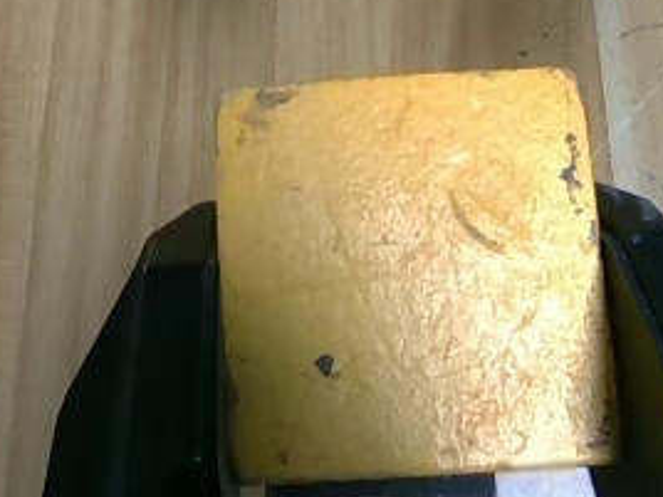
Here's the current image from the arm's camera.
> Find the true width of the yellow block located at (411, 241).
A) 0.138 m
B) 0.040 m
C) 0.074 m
B)
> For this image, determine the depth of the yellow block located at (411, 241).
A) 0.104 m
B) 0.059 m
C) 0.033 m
A)
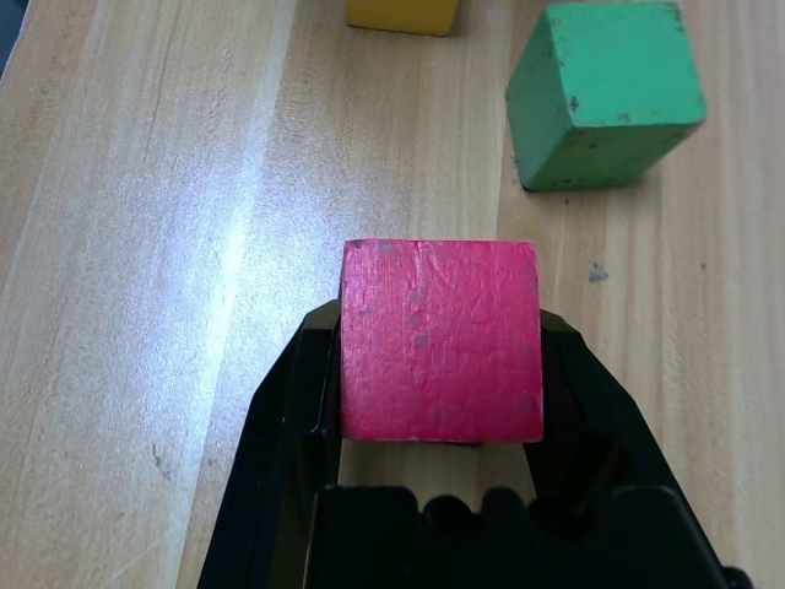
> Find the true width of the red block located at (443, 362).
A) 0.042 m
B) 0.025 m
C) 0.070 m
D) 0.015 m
A)
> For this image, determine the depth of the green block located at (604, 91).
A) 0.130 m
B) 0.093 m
A)
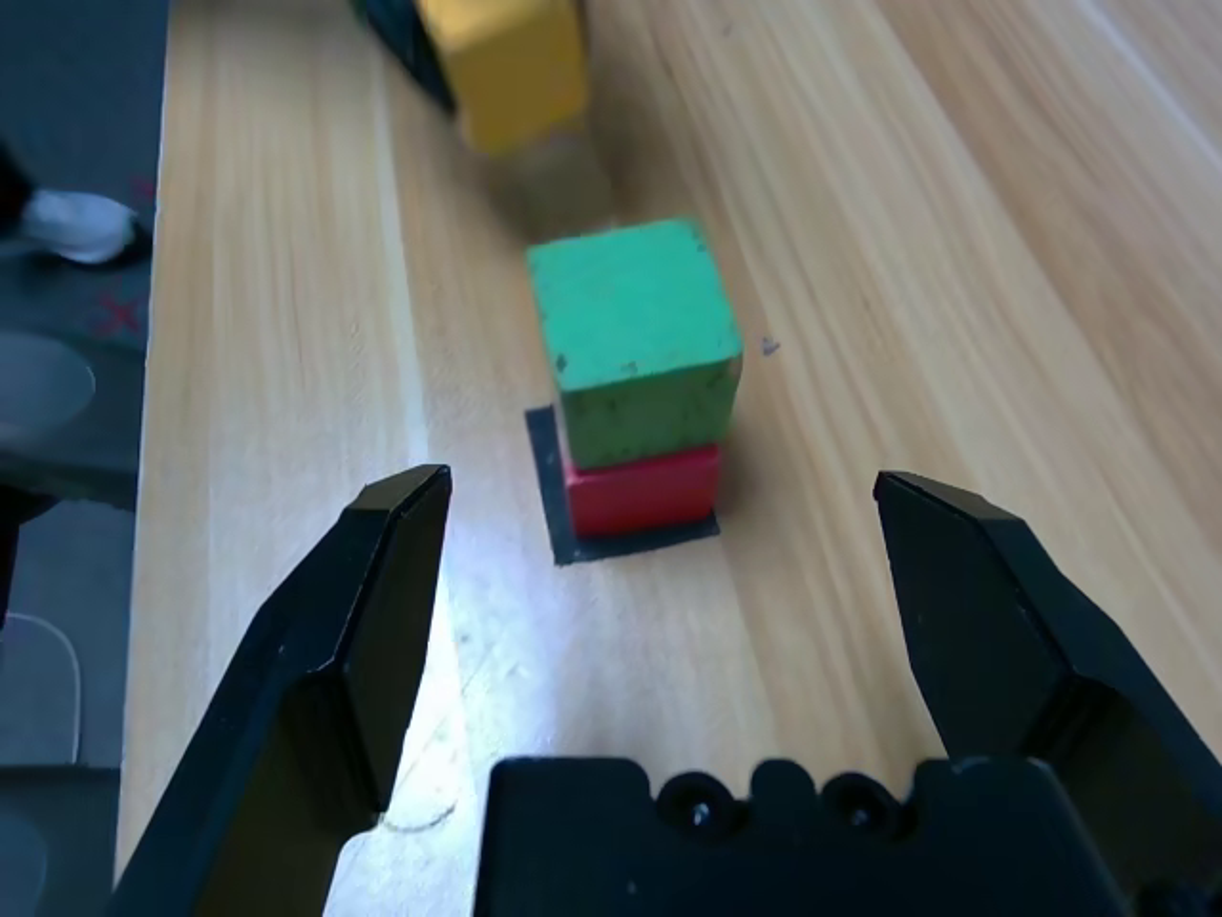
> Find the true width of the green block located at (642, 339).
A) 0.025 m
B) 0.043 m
B)
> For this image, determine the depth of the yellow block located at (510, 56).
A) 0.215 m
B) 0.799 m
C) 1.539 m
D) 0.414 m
A)
